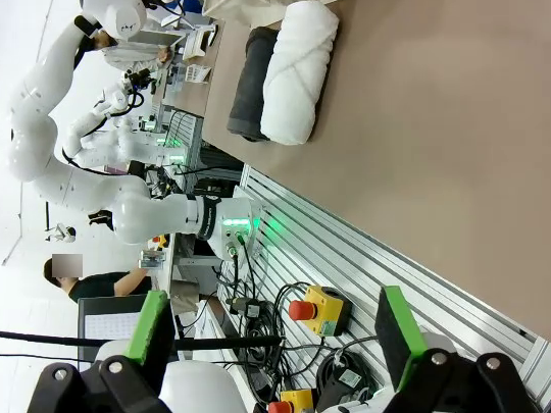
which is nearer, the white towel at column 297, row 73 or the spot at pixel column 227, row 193 white towel at column 297, row 73
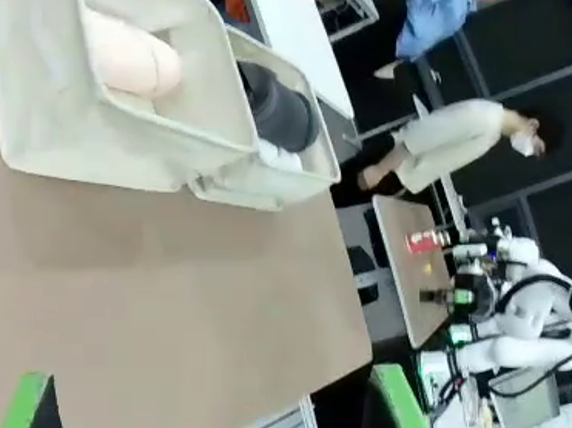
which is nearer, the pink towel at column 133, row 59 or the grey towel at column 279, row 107 pink towel
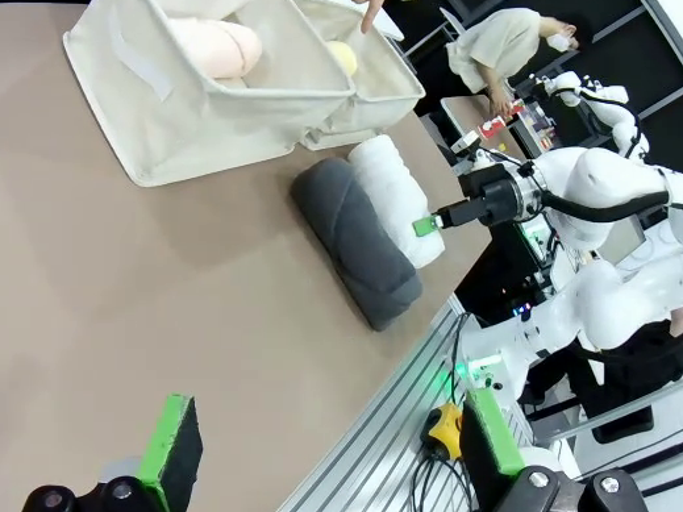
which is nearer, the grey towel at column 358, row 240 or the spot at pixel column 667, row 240 grey towel at column 358, row 240
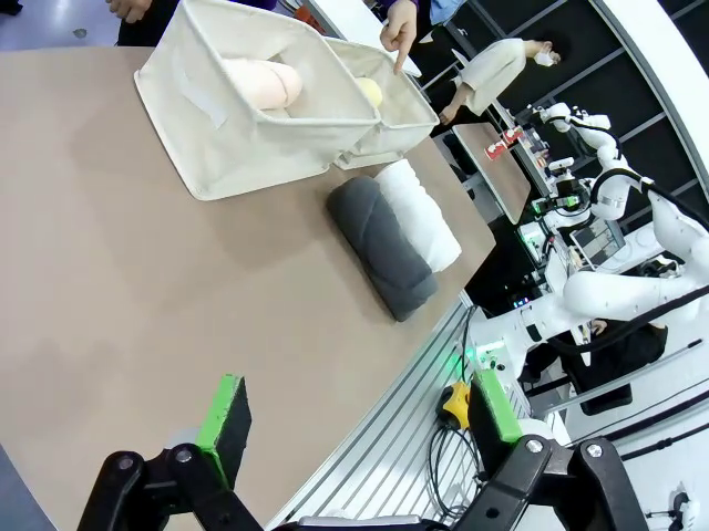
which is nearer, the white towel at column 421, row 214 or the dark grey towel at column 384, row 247 dark grey towel
